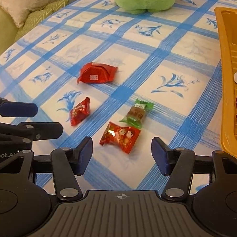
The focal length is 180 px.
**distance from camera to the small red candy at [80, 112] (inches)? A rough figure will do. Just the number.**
10

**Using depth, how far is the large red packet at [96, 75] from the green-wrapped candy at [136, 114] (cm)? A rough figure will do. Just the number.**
11

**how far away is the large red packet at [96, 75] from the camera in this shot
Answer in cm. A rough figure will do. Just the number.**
29

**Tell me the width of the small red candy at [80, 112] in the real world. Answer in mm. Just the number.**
22

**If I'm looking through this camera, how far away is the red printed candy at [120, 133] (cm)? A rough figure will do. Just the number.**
21

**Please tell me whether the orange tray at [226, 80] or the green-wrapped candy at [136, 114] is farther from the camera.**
green-wrapped candy

